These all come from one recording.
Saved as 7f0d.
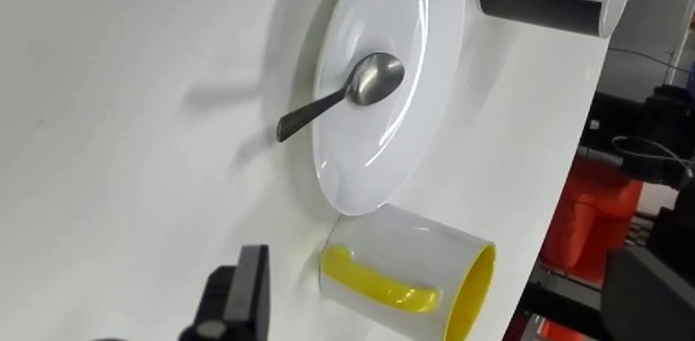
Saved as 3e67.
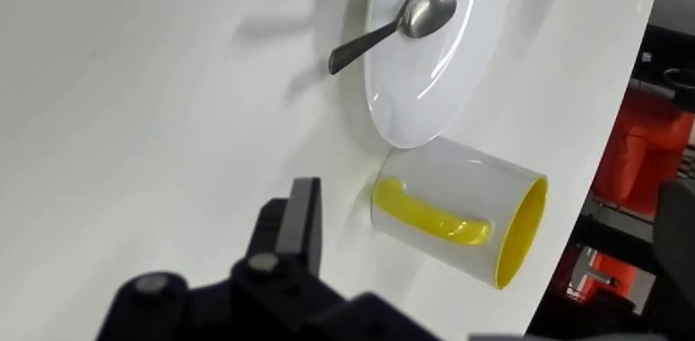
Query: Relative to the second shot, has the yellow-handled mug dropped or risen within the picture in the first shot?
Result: dropped
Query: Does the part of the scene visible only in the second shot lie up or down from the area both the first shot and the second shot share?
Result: down
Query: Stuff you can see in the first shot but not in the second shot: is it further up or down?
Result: up
